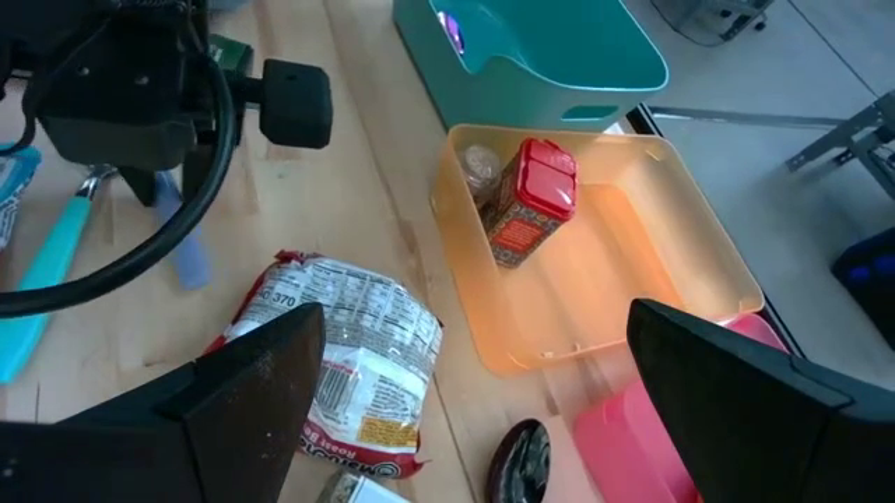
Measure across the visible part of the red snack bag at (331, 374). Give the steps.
Actual size: about 10.6 cm
Edge pixels: (304, 450), (370, 272)
Size in the image = sqrt((370 - 304)^2 + (450 - 272)^2) = 190 px
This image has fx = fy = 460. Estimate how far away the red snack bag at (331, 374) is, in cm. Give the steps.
Distance = focal length * actual size / size in the image = 460 * 10.6 / 190 = 25.7 cm
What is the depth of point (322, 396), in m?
0.245
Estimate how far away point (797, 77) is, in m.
3.394
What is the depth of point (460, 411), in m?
0.308
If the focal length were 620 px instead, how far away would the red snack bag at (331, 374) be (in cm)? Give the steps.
Distance = focal length * actual size / size in the image = 620 * 10.6 / 190 = 34.6 cm
